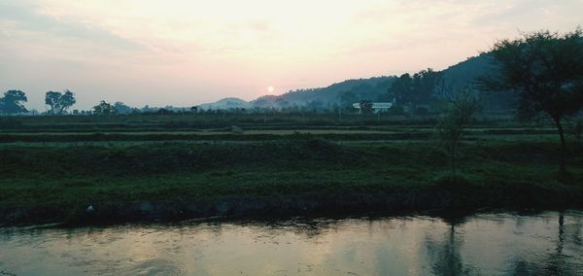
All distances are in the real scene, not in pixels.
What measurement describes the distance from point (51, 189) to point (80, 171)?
535cm

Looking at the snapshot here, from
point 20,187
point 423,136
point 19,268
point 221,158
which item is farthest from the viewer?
point 423,136

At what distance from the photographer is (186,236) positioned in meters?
24.6

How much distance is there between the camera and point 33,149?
40.1m

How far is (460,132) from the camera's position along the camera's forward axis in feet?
115

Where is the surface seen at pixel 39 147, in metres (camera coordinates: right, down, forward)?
(-22.69, 0.83, 41.16)

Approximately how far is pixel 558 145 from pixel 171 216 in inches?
1638

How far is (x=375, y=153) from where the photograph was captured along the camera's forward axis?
42781 millimetres

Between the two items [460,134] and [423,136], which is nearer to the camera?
[460,134]

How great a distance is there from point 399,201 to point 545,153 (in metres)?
24.1

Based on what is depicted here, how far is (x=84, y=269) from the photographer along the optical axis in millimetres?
19484

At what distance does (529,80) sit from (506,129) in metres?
30.2

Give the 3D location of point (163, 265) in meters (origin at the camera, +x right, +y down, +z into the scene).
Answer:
(-5.53, 5.53, 19.80)

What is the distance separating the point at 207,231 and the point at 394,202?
532 inches

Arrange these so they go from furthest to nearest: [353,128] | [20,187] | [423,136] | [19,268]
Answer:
[353,128], [423,136], [20,187], [19,268]

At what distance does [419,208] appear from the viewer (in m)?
31.7

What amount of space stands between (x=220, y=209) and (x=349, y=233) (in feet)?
29.7

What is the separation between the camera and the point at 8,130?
66.8 metres

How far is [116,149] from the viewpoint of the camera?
39.5m

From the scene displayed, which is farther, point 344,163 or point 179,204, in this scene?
point 344,163

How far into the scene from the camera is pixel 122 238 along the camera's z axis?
2408 centimetres

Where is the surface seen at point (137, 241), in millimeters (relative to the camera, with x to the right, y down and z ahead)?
(-7908, 5314, 23484)

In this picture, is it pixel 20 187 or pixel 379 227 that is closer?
pixel 379 227
